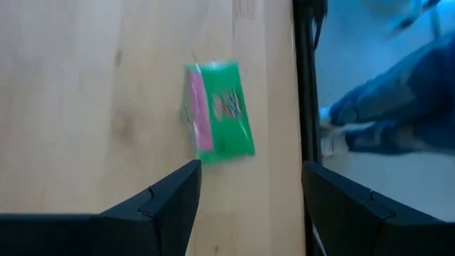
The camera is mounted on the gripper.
- The green box at (218,110) is fixed in place; which horizontal direction should the black frame rail at (304,84) be shifted to reach it?
- left
- Which way, closer to the camera or farther from it, must the black frame rail at (304,84) be carried to arrive at the green box at (218,110)?
- closer
- Gripper should avoid the green box at (218,110). Up or down in the image?
- down
